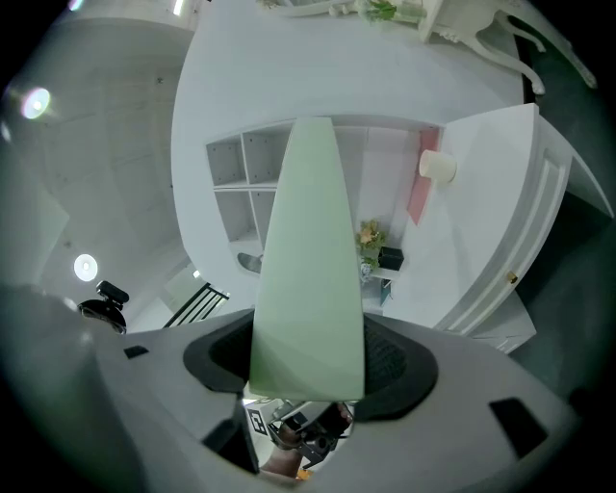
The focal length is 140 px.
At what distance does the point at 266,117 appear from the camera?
0.498 metres

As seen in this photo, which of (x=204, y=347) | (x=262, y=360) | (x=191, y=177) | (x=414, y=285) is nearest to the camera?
(x=204, y=347)

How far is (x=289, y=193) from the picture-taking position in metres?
0.115

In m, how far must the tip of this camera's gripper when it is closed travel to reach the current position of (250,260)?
1.002

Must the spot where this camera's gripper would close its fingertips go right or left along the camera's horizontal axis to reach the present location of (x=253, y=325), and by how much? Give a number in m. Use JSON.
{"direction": "left", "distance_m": 0.025}

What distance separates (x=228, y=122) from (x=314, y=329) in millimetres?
1133

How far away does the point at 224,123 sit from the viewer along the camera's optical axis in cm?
72.4

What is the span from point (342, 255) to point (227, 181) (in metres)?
1.035

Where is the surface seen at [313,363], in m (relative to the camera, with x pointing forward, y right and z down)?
(0.063, 0.002, 0.062)

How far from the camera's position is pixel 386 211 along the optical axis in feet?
2.448

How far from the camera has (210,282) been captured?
96.32 inches

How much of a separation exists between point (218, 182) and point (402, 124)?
3.321 ft

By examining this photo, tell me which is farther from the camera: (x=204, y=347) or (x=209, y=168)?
(x=209, y=168)

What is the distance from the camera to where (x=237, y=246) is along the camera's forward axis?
98.4 cm

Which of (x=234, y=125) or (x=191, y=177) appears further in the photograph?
(x=191, y=177)

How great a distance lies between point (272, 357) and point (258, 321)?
0.070 ft

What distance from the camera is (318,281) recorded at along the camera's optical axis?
8.7cm

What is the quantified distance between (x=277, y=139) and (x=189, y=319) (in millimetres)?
3085

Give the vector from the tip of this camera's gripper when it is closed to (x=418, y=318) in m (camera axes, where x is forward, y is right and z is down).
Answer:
(0.289, 0.376, 0.203)

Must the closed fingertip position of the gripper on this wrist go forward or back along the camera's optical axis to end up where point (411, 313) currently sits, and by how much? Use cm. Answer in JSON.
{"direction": "forward", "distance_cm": 34.5}

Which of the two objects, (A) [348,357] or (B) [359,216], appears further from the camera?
(B) [359,216]

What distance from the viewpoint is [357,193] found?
2.492 ft

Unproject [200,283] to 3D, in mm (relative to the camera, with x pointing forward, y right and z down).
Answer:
(3196, -2812, 1055)

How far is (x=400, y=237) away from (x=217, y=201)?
115.8 centimetres

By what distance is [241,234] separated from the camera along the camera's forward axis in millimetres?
1096

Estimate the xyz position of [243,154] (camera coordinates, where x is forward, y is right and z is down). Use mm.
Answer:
(604, -314, -424)

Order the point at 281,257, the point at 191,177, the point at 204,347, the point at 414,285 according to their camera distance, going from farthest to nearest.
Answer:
1. the point at 191,177
2. the point at 414,285
3. the point at 281,257
4. the point at 204,347
